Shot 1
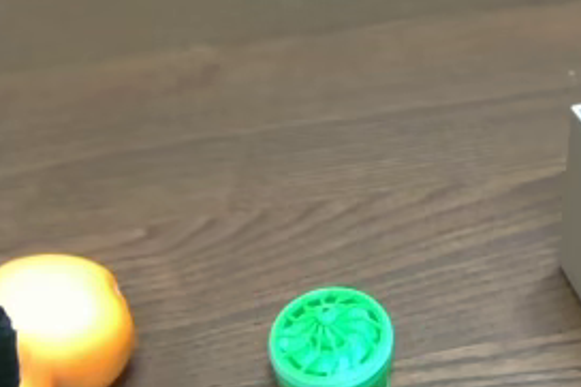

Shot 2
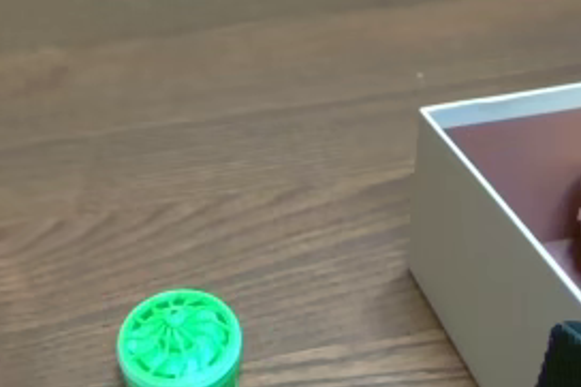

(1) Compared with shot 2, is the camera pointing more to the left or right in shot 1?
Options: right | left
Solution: left
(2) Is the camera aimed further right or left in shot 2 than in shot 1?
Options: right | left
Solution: right
